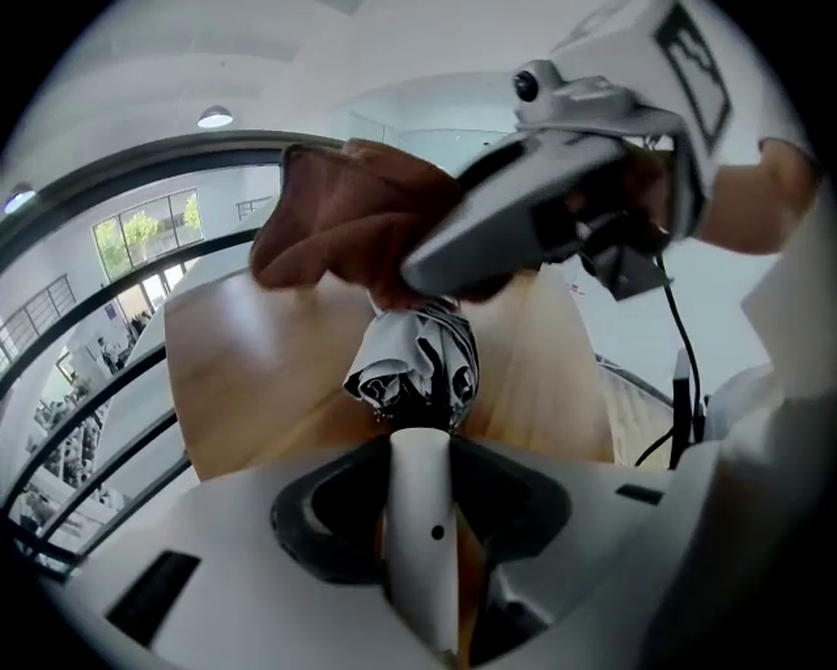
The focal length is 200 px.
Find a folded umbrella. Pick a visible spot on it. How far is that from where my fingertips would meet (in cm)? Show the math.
Where the fingertips would meet: pixel (430, 429), depth ~ 11.0 cm
Folded umbrella: pixel (415, 364), depth ~ 8.3 cm
Ahead = object depth - fingertip depth = 8.3 - 11.0 = -2.7 cm
Right of the fingertips ~ -0.9 cm
Down from the fingertips ~ -4.2 cm
Straight-line distance = sqrt(ahead**2 + right**2 + down**2) = sqrt((-2.7)**2 + (-0.9)**2 + (-4.2)**2) = 5.1 cm
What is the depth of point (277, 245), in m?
0.099
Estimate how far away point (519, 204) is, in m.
0.064
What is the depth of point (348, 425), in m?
0.121
